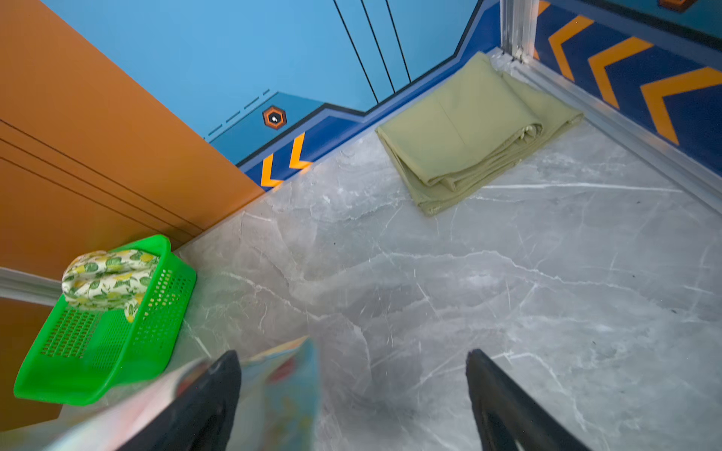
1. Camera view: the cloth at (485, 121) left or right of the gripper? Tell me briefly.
The cloth at (485, 121)? right.
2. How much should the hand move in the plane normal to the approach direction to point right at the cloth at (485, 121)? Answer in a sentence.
It's 19.6 cm right and 4.1 cm up in the gripper's frame.
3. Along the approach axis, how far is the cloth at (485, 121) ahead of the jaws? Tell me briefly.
Something like 32.1 cm.
